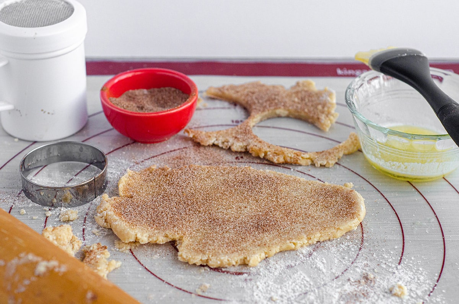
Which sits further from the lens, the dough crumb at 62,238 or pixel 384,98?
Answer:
pixel 384,98
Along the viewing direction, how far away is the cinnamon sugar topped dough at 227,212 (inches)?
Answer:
22.6 inches
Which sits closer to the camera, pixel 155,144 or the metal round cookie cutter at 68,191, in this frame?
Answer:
the metal round cookie cutter at 68,191
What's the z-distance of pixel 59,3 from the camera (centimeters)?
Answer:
65.3 centimeters
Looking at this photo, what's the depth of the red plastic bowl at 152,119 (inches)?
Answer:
24.9 inches
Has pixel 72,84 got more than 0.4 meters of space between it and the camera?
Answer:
yes
